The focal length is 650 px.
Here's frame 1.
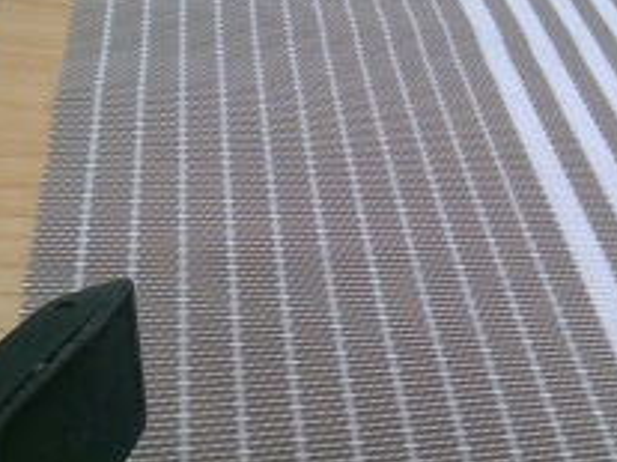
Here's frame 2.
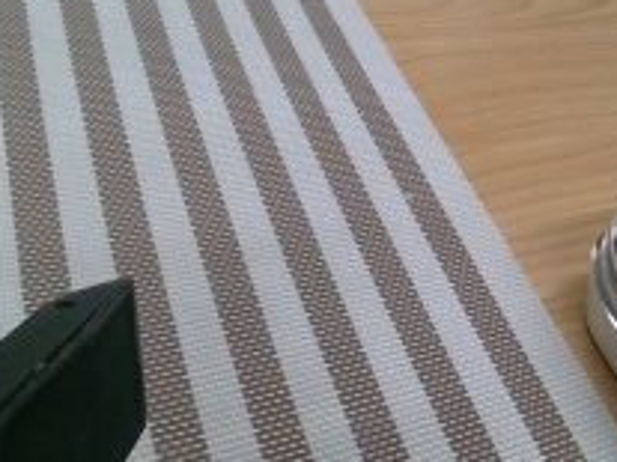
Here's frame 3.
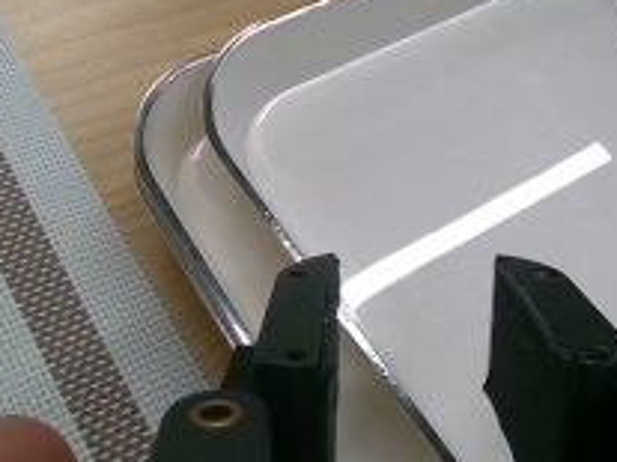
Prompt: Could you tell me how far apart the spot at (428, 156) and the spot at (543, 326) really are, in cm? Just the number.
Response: 10.2

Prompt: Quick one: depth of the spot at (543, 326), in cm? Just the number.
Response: 7.8

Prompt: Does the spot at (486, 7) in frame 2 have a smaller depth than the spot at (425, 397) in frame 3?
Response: No.

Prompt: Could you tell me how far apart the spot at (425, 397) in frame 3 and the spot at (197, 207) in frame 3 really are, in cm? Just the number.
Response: 6.9

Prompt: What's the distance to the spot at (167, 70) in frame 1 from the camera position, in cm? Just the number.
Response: 22.2

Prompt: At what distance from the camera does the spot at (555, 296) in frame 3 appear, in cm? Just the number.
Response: 8.4

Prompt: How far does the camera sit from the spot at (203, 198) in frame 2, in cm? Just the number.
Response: 19.5

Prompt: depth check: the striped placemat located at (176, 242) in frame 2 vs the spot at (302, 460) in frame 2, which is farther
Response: striped placemat located at (176, 242) in frame 2

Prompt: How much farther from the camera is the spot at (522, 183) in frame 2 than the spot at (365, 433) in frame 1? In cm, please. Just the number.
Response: 7.7

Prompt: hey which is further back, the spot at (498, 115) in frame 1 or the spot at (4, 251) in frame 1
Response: spot at (498, 115) in frame 1

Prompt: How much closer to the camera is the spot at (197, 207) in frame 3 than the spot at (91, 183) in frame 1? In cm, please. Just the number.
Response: 3.0

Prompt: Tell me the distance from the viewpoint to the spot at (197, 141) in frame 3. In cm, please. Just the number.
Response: 16.6

